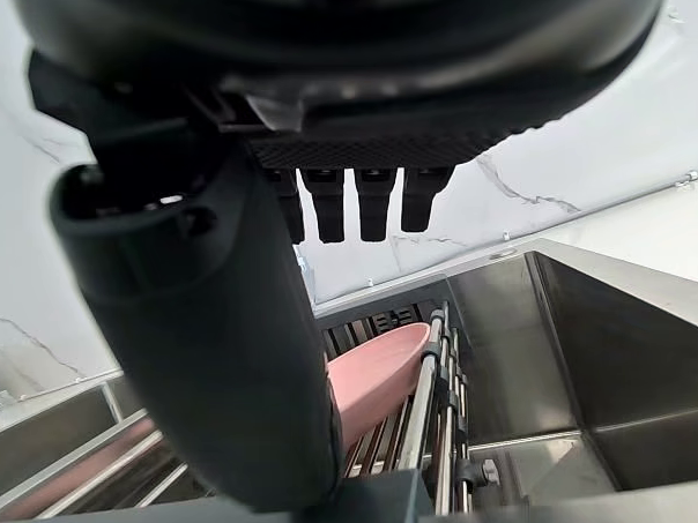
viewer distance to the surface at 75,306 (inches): 29.7
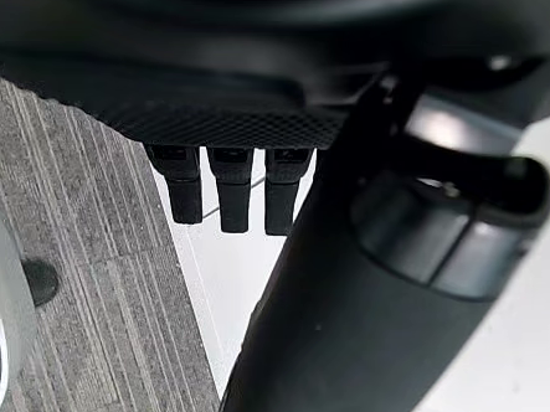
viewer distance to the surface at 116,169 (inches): 23.4
